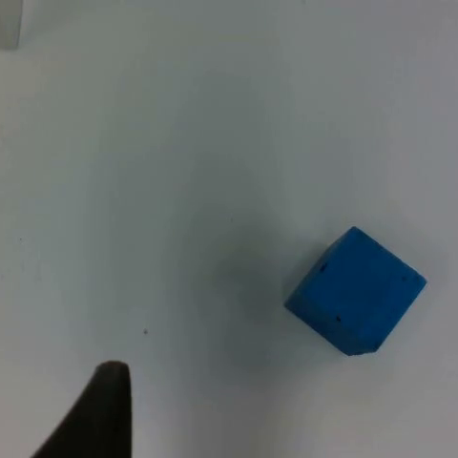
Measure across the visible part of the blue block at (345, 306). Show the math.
True span: about 6.5 cm
Endpoints: (323, 337), (387, 250)
Span in pixels = sqrt((387 - 323)^2 + (337 - 250)^2) = 108 px
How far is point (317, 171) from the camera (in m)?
0.380
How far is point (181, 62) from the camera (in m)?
0.401
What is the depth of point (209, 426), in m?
0.343
